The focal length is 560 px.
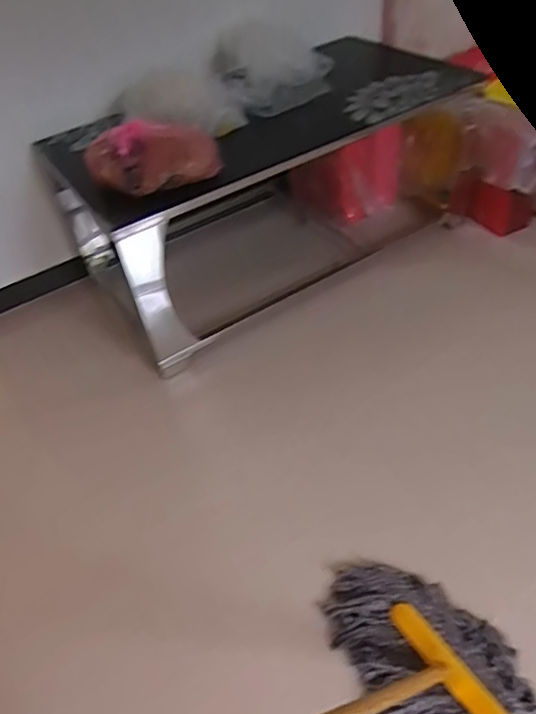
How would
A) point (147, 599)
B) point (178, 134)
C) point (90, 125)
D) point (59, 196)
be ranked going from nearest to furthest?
point (178, 134)
point (90, 125)
point (147, 599)
point (59, 196)

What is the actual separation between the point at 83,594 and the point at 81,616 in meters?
0.069

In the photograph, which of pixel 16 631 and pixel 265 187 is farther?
pixel 265 187

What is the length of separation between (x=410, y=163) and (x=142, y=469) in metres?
1.483

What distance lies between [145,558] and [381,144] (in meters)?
1.705

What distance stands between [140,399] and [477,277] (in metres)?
1.305

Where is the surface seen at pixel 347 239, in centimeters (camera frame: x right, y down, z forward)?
(31.4, -46.4, 221.8)

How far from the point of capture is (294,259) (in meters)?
2.209

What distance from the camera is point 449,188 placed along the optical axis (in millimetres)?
2124

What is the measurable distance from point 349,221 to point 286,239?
259 mm

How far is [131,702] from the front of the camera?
1.827 meters

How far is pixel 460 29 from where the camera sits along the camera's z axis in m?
2.376

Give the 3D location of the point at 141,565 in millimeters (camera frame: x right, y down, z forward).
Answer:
(-439, 724, 1951)

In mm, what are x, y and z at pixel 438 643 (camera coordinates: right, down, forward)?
(322, 541, 1062)

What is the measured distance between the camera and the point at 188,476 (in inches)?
76.51

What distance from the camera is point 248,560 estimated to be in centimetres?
197.8

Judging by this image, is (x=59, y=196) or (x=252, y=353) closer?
(x=252, y=353)

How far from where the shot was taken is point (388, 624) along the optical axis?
1102 mm

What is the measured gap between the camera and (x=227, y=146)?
1.606 meters

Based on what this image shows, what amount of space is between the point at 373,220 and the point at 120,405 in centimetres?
120.1

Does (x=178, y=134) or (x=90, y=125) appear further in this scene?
(x=90, y=125)

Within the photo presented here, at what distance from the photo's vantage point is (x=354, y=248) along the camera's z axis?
2.234m

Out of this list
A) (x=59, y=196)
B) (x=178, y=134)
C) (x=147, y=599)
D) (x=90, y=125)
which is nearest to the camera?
(x=178, y=134)
